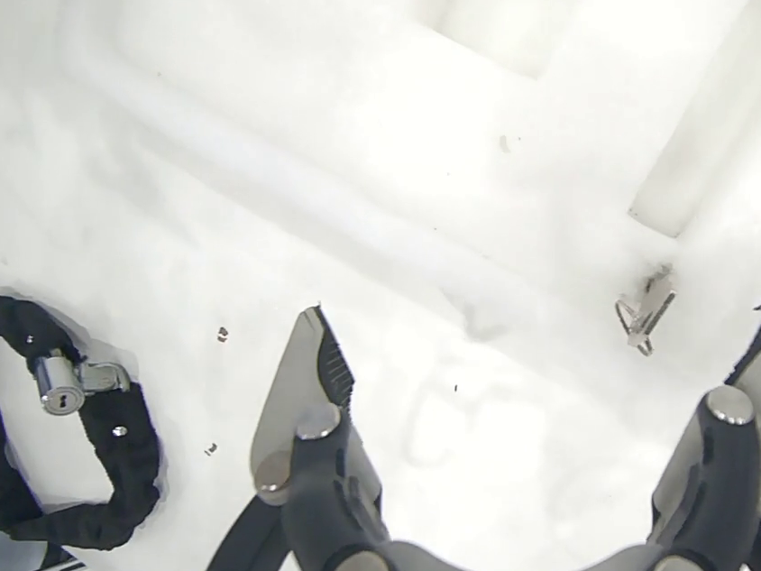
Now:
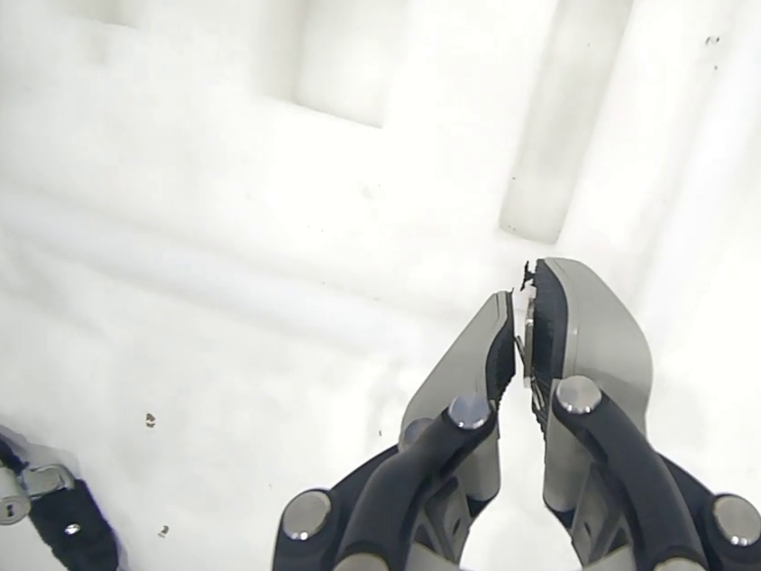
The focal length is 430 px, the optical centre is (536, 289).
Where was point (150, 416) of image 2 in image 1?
[223, 330]
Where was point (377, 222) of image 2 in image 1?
[507, 176]
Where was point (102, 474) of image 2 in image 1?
[160, 381]
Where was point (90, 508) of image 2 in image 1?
[141, 413]
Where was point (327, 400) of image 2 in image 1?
[410, 350]
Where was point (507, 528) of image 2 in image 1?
[560, 514]
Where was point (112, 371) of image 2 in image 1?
[194, 279]
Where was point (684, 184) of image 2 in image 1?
out of view
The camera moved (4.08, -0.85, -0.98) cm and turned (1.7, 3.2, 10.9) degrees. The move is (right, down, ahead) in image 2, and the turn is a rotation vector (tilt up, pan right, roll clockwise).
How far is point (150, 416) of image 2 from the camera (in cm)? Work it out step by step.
In image 1: (223, 330)
Lens distortion: too large to triangulate
Depth ~ 23.0 cm
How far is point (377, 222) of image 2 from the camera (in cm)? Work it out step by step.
In image 1: (507, 176)
Lens distortion: small
Corrected for the turn = (507, 176) rotated by (-1.7, -3.2, -10.9) degrees = (464, 199)
Disparity in x = 464 - 377 = 87 px
Pixels from centre = 464 - 536 = -72 px
Depth = (focal length * move right - pixels from centre * move ahead) / disparity = (430 * 4.08 - (-72) * (-0.98)) / 87 = (1754.4 - 70.56) / 87 = 1683.84 / 87 = 19.4 cm
